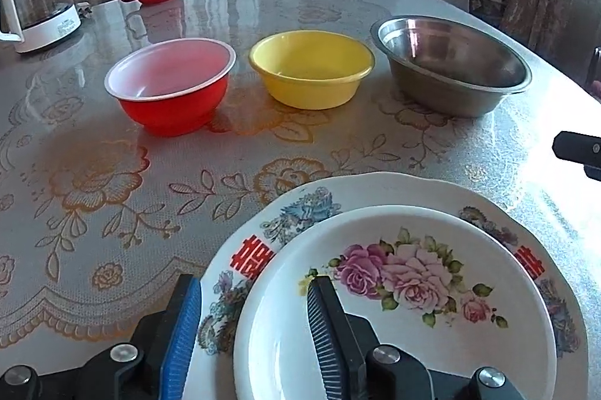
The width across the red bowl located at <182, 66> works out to 8.8 centimetres.
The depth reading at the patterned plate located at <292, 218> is 18.6 centimetres.
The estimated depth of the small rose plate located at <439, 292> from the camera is 16.9 centimetres.
